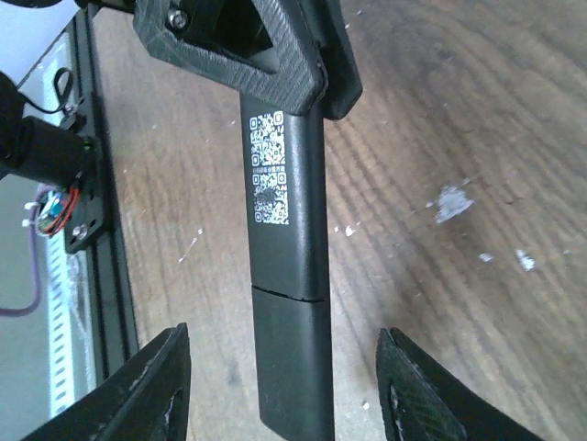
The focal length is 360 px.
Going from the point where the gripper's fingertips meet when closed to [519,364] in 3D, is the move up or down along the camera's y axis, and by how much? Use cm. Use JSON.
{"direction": "down", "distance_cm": 2.9}

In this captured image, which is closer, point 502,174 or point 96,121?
point 502,174

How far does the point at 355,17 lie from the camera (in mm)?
252

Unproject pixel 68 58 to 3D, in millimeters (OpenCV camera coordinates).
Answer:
(-327, -237, 518)

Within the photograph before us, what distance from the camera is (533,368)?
153 mm

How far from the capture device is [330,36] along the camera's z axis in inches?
4.86

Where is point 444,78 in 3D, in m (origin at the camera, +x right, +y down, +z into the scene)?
(0.088, -0.082, 0.206)

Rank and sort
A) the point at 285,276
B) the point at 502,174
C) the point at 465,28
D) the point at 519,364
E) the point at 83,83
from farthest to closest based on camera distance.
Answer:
the point at 83,83, the point at 465,28, the point at 502,174, the point at 519,364, the point at 285,276

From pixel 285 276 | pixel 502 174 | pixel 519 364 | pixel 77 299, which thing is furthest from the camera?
pixel 77 299

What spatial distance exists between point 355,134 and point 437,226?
7.9cm

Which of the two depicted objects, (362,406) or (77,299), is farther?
(77,299)

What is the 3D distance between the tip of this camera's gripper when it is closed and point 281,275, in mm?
43

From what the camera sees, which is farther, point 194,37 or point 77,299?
point 77,299

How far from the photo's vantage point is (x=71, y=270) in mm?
370

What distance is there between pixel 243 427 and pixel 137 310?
0.460 feet

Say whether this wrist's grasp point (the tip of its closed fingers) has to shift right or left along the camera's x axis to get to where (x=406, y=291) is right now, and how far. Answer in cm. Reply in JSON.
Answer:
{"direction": "right", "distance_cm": 5.9}

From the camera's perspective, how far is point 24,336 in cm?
39.0

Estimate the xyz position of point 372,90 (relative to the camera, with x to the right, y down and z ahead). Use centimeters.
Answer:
(5.2, -8.4, 23.0)

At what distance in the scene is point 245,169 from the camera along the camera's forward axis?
5.67 inches

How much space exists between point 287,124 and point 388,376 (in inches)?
3.29

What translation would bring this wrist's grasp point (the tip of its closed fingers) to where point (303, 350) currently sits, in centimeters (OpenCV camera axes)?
(0.3, 1.4, 3.8)

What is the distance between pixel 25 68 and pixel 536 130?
0.751 meters

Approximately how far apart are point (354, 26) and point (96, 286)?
1.046 ft

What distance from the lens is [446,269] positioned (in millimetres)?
181

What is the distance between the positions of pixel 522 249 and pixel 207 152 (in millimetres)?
236

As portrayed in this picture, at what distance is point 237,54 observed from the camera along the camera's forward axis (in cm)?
14.2

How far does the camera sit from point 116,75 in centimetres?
42.7
